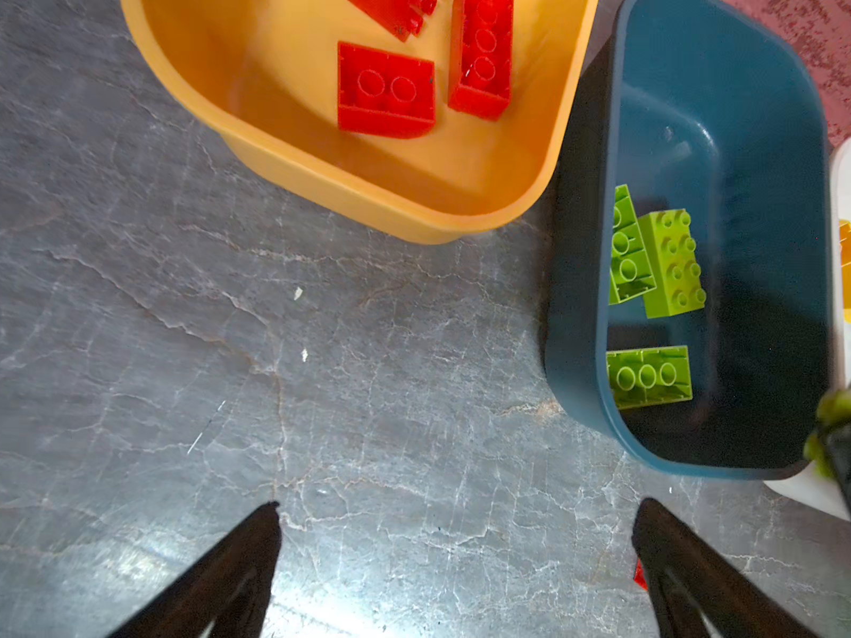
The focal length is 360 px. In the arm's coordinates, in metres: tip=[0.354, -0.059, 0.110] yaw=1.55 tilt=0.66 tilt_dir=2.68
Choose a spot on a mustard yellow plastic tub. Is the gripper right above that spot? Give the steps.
Mustard yellow plastic tub: pixel (243, 58)
Where the gripper would land: (393, 444)
Gap right in the picture ≈ -0.078 m
Gap up in the picture ≈ 0.178 m
Picture right, in the arm's axes = (cos(yaw), sin(yaw)) = (cos(1.55), sin(1.55)) = (0.021, 1.000)
Picture up, in the arm's axes = (-sin(yaw), cos(yaw)) = (-1.000, 0.021)
Move = gap right * picture right + gap up * picture up = -0.078 * (0.021, 1.000) + 0.178 * (-1.000, 0.021) = (-0.180, -0.074) m
New position = tip + move = (0.354, -0.059) + (-0.180, -0.074) = (0.174, -0.133) m
Distance to move = sqrt((-0.180)^2 + (-0.074)^2) = 0.195 m
Lined up (within 0.02 m)? 0.195 >= 0.02, so no
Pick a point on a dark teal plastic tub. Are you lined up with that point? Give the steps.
Dark teal plastic tub: pixel (697, 123)
Where the gripper would land: (393, 444)
Gap right in the picture ≈ 0.224 m
Gap up in the picture ≈ 0.207 m
Picture right, in the arm's axes = (cos(yaw), sin(yaw)) = (cos(1.55), sin(1.55)) = (0.021, 1.000)
Picture up, in the arm's axes = (-sin(yaw), cos(yaw)) = (-1.000, 0.021)
Move = gap right * picture right + gap up * picture up = 0.224 * (0.021, 1.000) + 0.207 * (-1.000, 0.021) = (-0.202, 0.228) m
New position = tip + move = (0.354, -0.059) + (-0.202, 0.228) = (0.152, 0.169) m
Distance to move = sqrt((-0.202)^2 + 0.228^2) = 0.305 m
Lined up (within 0.02 m)? 0.305 >= 0.02, so no
